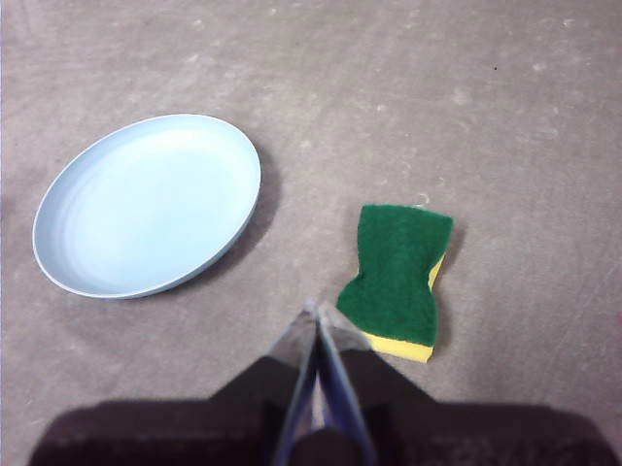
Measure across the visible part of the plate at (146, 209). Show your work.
Physical size ≈ 19.5 cm
Edges: (38, 262), (256, 153)
Size in the image = √((256 − 38)² + (262 − 153)²) = 244 px
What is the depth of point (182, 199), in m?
0.40
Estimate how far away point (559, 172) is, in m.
0.36
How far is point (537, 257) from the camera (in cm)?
32.1
